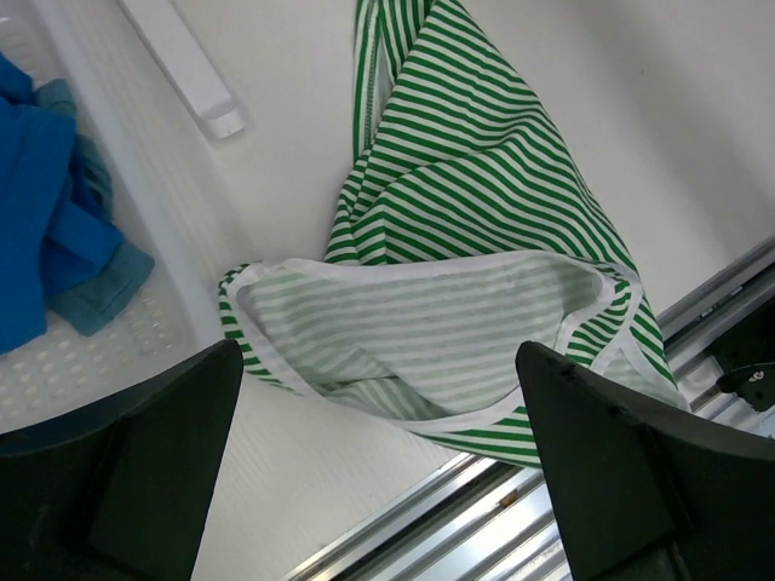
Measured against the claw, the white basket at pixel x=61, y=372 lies left.
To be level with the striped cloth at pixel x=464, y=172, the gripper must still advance 214 millimeters.
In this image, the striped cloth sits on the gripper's right.
